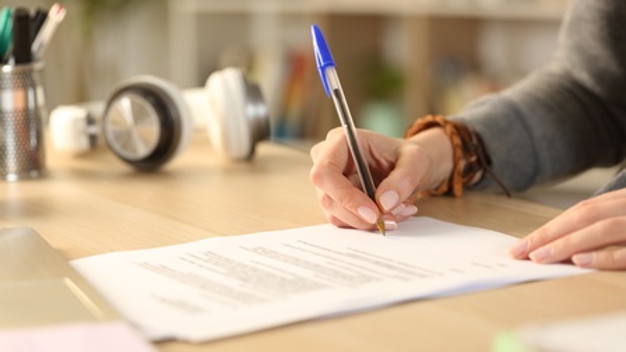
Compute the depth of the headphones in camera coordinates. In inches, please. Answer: 48.9 in.
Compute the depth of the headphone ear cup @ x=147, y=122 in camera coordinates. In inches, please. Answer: 49.0 in.
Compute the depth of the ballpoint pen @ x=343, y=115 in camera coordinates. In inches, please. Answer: 40.6 in.
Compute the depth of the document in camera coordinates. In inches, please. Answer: 35.5 in.
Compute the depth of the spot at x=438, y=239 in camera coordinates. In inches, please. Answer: 39.1 in.
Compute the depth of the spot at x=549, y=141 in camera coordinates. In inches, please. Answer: 48.0 in.
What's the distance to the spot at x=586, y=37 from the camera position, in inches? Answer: 51.2 in.
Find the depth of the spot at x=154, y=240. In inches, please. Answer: 39.4 in.
